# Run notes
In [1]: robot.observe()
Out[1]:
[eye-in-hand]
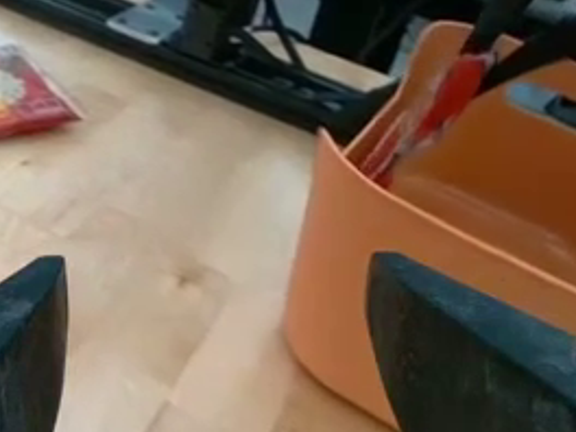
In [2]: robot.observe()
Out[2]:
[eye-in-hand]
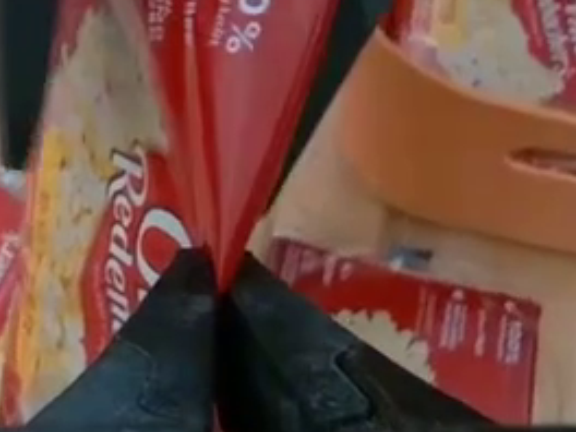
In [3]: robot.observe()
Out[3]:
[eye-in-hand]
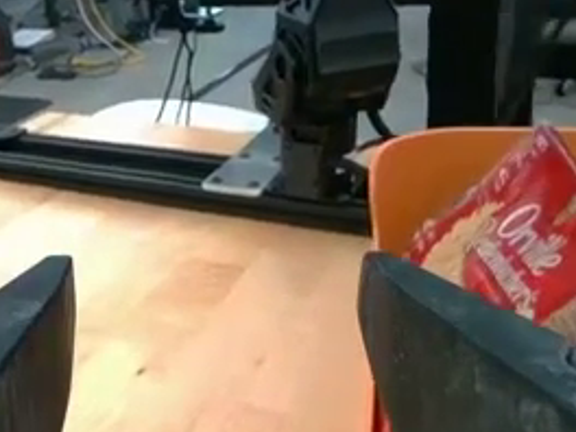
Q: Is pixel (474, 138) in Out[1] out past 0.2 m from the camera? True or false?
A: true
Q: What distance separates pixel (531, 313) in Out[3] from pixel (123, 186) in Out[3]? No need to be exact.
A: Somewhere around 0.43 m.
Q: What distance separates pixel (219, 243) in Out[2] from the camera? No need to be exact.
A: Its depth is about 0.10 m.
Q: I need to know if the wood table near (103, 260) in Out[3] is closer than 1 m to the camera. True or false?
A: true
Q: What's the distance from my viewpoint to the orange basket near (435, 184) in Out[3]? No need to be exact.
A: I'd say 0.37 m.
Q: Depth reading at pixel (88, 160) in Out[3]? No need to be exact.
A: Maybe 0.65 m.
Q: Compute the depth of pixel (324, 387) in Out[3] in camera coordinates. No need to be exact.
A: Looks like 0.39 m.
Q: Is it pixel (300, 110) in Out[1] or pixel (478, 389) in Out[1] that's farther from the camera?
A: Probably pixel (300, 110) in Out[1].
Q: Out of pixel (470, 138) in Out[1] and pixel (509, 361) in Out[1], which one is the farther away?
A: Pixel (470, 138) in Out[1] is more distant.
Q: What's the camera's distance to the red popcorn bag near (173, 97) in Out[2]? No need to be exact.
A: The camera is 0.11 m from the red popcorn bag near (173, 97) in Out[2].
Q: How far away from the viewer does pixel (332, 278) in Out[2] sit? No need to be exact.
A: 0.29 m from the camera.
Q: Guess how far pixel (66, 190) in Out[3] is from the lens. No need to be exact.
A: Looks like 0.61 m.
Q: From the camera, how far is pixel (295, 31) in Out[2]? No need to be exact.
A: Close to 0.10 m.
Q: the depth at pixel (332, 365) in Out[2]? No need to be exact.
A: Depth: 0.07 m.
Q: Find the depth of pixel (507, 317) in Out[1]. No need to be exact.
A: 0.09 m from the camera.
